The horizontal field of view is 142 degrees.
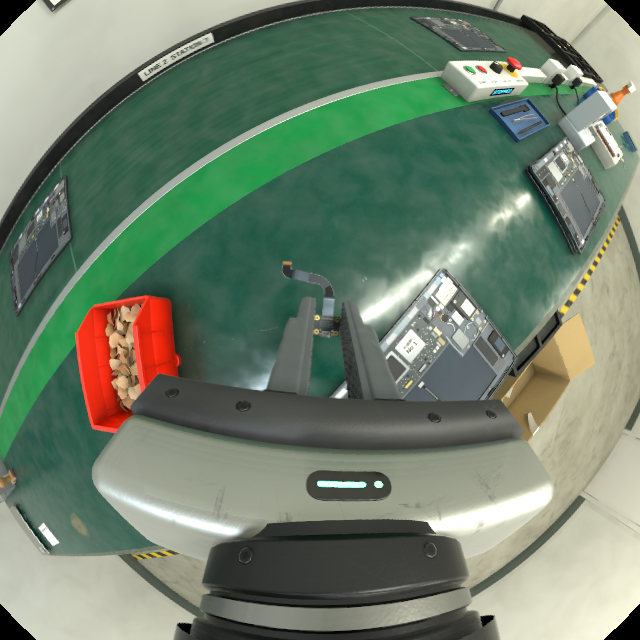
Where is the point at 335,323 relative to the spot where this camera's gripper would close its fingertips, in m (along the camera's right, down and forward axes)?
(0.006, 0.009, 0.002)

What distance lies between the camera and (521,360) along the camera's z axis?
0.56m

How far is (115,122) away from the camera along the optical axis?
0.27 meters

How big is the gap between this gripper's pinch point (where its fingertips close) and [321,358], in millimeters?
80

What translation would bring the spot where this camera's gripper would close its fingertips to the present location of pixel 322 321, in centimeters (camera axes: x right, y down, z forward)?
(-0.4, 0.7, 0.1)

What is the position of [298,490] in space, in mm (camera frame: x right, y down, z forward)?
(-5, 36, 46)

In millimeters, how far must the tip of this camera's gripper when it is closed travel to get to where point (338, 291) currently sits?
71

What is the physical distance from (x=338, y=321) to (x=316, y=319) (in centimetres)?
1.8

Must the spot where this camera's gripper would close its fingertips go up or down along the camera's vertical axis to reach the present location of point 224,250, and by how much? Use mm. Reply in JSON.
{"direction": "up", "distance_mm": 73}

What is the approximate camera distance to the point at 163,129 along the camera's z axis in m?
0.27

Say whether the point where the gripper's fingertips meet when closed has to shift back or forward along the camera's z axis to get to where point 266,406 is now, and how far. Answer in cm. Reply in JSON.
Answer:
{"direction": "back", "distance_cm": 13.7}

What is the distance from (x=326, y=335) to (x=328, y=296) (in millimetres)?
32

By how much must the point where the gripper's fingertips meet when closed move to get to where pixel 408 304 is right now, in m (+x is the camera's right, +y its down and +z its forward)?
(0.092, -0.012, 0.068)

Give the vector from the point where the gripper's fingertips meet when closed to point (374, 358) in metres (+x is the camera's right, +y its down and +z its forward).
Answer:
(0.020, 0.025, -0.085)

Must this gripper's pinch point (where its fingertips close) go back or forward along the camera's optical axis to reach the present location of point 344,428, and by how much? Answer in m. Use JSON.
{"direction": "back", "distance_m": 0.142}

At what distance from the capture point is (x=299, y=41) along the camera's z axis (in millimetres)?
275

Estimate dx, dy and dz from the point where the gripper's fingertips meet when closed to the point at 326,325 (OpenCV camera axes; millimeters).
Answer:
(-1, 10, 1)

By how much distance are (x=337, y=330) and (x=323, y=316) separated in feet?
0.05

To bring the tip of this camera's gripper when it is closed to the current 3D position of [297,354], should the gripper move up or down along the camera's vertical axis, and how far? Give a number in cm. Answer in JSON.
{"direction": "down", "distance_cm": 2.2}

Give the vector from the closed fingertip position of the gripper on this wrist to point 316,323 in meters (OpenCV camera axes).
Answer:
(-0.009, 0.009, 0.001)
